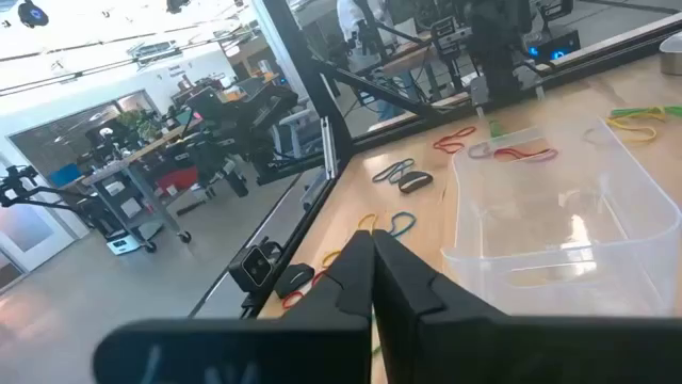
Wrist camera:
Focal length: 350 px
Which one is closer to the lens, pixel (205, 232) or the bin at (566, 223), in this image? bin at (566, 223)
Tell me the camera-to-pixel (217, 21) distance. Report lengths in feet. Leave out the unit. 15.5
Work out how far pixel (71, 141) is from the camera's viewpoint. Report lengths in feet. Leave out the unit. 13.0
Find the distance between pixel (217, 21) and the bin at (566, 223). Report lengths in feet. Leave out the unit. 17.5
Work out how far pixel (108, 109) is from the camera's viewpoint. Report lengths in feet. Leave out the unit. 13.7
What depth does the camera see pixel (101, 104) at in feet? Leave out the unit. 13.6
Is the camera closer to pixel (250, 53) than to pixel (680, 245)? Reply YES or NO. NO
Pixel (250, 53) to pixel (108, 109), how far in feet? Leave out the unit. 6.1
